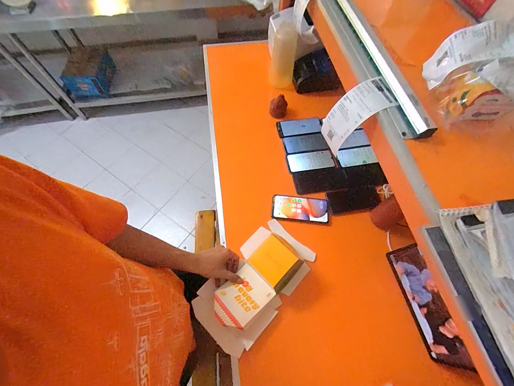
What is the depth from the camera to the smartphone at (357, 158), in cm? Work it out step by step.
Edges: (337, 159), (374, 154)
Actual size parallel to the image plane ≈ 13.2 cm
Apparent size = √((374 - 337)² + (159 - 154)²) = 37 px
Focal length ≈ 220 px
Depth = focal length × actual size / apparent size = 220 × 13.2 / 37 = 78.5 cm
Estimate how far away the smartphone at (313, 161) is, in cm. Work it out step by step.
Edges: (287, 164), (333, 158)
Actual size parallel to the image plane ≈ 15.7 cm
Apparent size = √((333 - 287)² + (164 - 158)²) = 46 px
Depth = focal length × actual size / apparent size = 220 × 15.7 / 46 = 75.1 cm
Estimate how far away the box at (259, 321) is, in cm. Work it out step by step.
Edges: (294, 239), (212, 338)
Actual size parallel to the image plane ≈ 31.7 cm
Apparent size = √((294 - 212)² + (338 - 239)²) = 129 px
Depth = focal length × actual size / apparent size = 220 × 31.7 / 129 = 54.1 cm
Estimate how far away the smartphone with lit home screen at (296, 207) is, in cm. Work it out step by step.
Edges: (271, 206), (328, 212)
Actual size parallel to the image plane ≈ 17.5 cm
Apparent size = √((328 - 271)² + (212 - 206)²) = 57 px
Depth = focal length × actual size / apparent size = 220 × 17.5 / 57 = 67.5 cm
